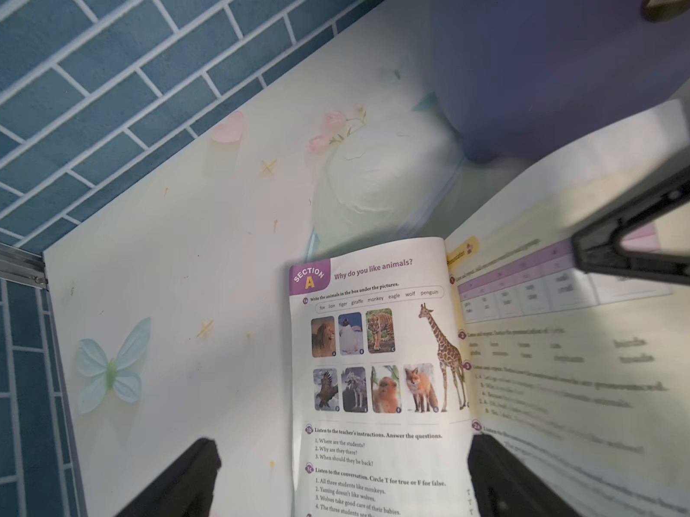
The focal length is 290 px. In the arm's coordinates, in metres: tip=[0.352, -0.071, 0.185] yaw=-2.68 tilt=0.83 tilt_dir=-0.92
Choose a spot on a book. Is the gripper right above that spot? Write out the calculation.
Book: at (457, 336)
Going straight down, the gripper lands at: (384, 402)
Gap right in the picture: about 0.061 m
Gap up in the picture: about 0.046 m
Picture right, in the arm's axes = (cos(yaw), sin(yaw)) = (cos(-2.68), sin(-2.68)) = (-0.895, -0.445)
Picture up, in the arm's axes = (-sin(yaw), cos(yaw)) = (0.445, -0.895)
Move = gap right * picture right + gap up * picture up = 0.061 * (-0.895, -0.445) + 0.046 * (0.445, -0.895) = (-0.034, -0.068) m
Target = tip + move = (0.352, -0.071) + (-0.034, -0.068) = (0.318, -0.139) m
Distance to move = sqrt((-0.034)^2 + (-0.068)^2) = 0.076 m
Lined up (within 0.02 m)? 0.076 >= 0.02, so no
